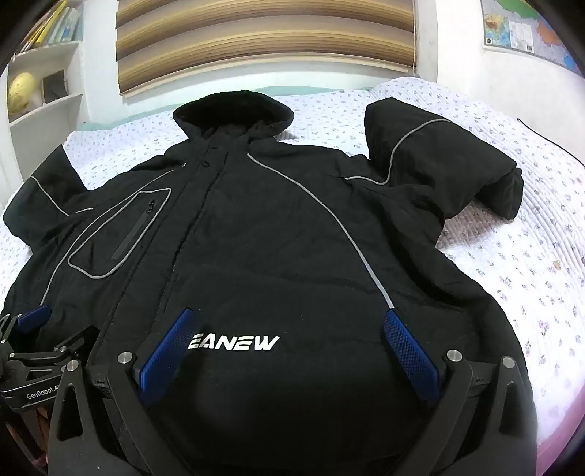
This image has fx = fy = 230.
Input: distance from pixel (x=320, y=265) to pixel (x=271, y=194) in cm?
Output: That's roughly 11.8 cm.
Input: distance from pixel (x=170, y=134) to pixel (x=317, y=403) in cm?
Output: That's roughly 70.8 cm.
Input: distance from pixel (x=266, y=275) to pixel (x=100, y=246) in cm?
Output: That's roughly 21.3 cm.
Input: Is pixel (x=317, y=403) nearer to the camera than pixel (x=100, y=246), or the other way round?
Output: That would be pixel (x=317, y=403).
